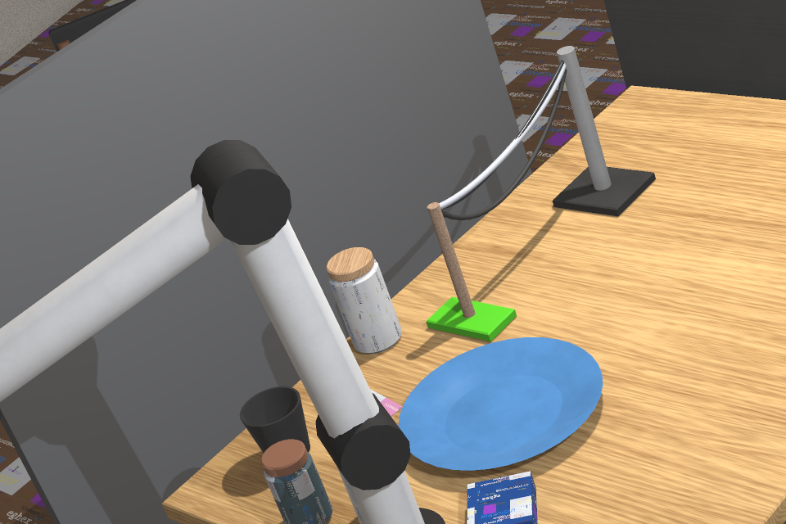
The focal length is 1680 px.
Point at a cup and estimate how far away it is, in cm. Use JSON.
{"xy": [275, 417], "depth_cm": 221.8}
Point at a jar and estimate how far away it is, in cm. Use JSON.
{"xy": [363, 300], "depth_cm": 229.8}
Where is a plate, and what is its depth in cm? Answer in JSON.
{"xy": [501, 403], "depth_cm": 215.3}
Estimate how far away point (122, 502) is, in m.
2.544
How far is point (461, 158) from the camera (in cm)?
298.5
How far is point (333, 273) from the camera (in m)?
2.289
